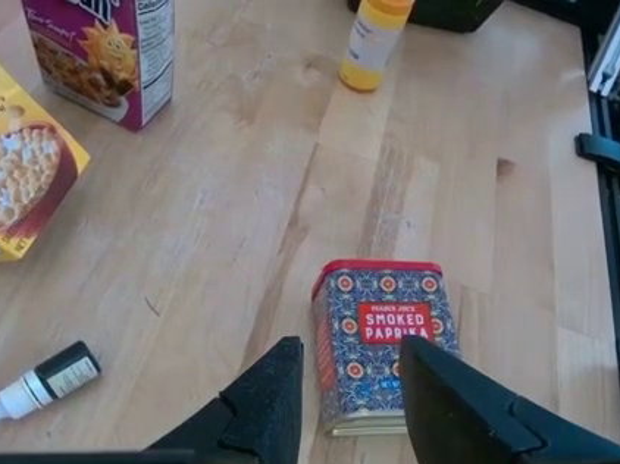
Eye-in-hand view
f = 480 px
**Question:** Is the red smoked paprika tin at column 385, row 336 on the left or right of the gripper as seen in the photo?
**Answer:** Right

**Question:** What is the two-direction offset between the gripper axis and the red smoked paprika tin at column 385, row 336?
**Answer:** 3 cm right and 5 cm down

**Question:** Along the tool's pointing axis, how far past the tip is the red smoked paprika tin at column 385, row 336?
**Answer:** 11 cm

